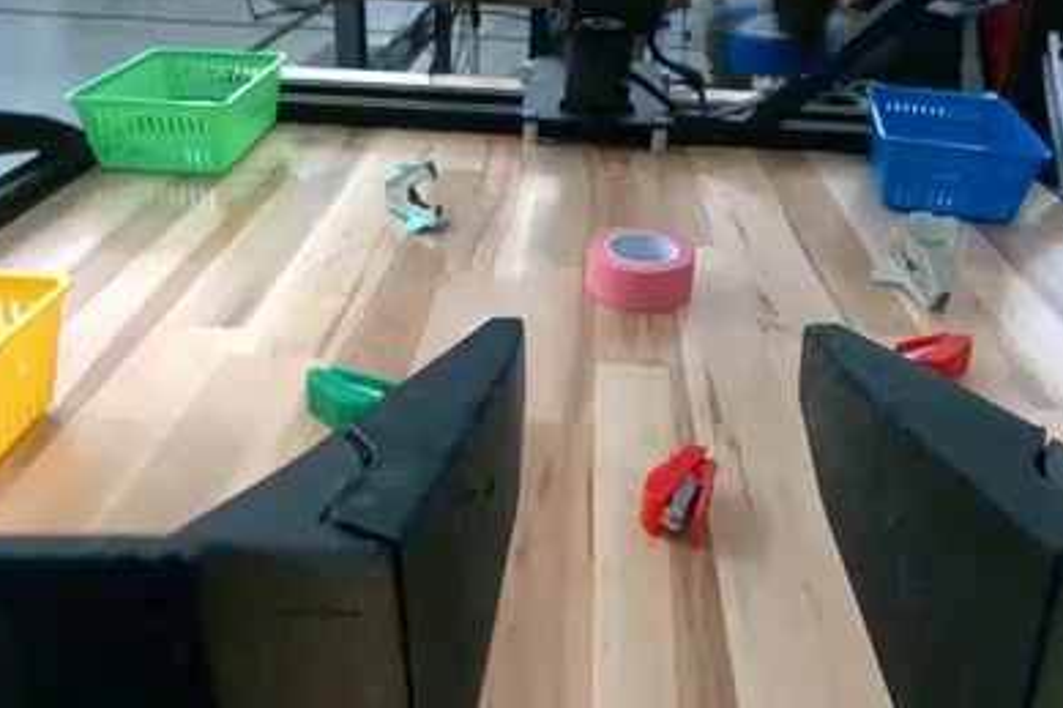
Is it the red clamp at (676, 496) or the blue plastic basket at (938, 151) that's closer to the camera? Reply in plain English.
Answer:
I'd say the red clamp.
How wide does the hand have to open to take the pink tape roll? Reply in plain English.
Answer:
roughly 5.7cm
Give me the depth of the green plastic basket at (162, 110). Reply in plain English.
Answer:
It's roughly 60.5cm from the lens.
